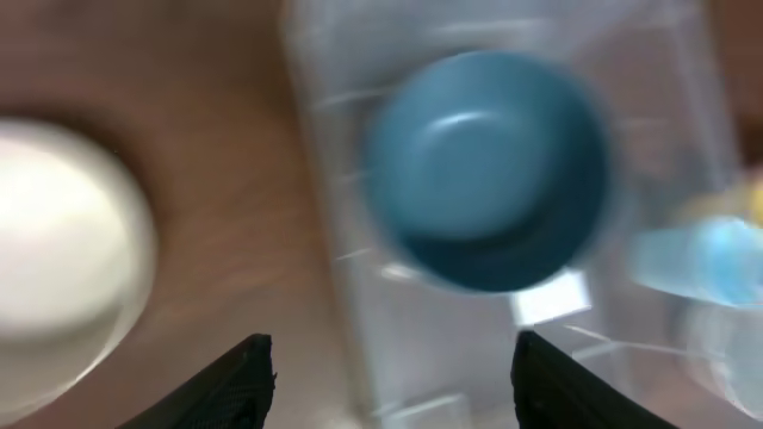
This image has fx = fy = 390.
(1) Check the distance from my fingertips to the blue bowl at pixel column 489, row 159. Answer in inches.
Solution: 10.5
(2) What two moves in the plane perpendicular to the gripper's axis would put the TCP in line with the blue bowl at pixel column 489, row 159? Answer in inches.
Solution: 3.6 right / 1.2 down
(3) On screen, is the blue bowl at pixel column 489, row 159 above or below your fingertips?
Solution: above
